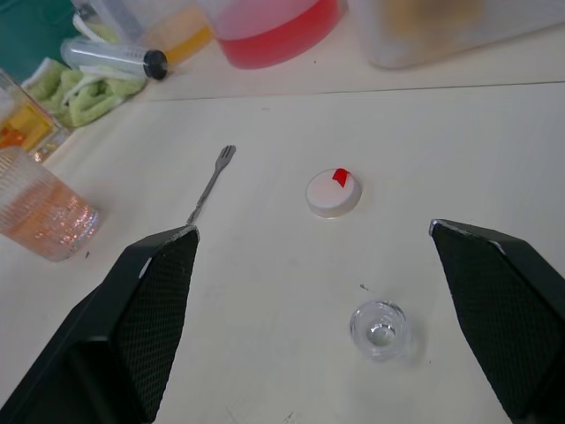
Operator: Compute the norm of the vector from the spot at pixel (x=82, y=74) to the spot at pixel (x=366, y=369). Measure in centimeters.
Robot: 59.3 cm.
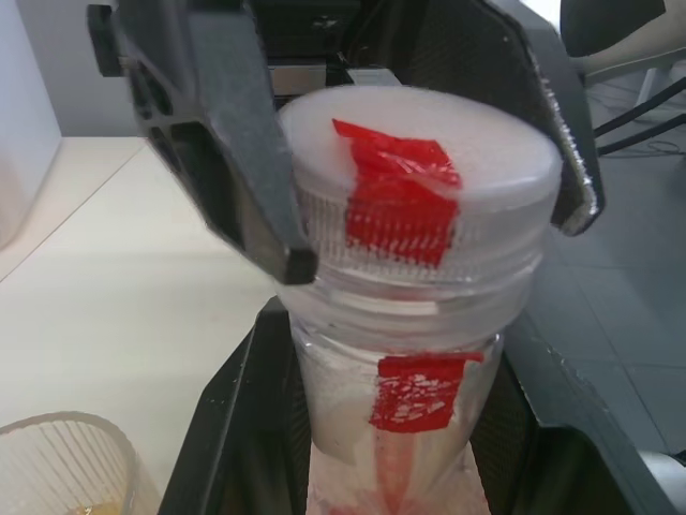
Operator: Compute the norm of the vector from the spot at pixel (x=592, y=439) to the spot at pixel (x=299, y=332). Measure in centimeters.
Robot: 4.0 cm.
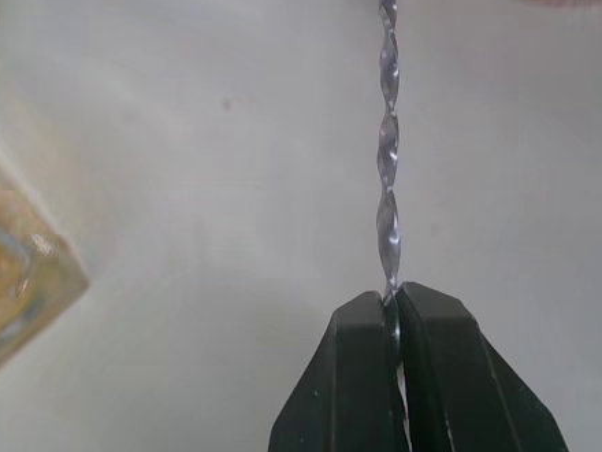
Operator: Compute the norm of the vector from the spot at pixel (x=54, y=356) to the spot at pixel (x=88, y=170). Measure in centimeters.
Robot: 6.6 cm.
